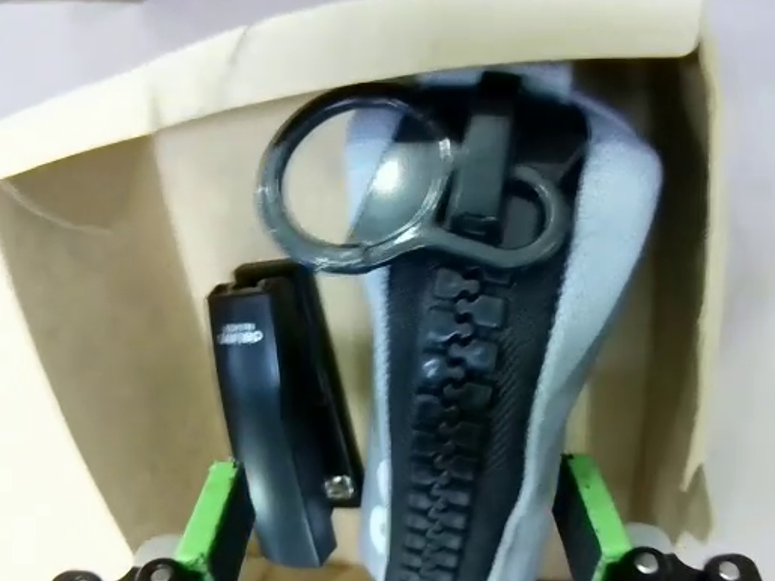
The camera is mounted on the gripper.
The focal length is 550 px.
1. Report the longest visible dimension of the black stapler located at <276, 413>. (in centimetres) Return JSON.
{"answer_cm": 12.1}
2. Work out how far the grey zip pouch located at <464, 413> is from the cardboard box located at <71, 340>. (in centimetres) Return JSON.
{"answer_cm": 13.4}
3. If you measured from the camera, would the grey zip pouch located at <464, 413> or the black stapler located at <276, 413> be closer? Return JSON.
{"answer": "grey zip pouch"}
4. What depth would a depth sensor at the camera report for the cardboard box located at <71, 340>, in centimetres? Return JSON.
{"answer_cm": 16.4}
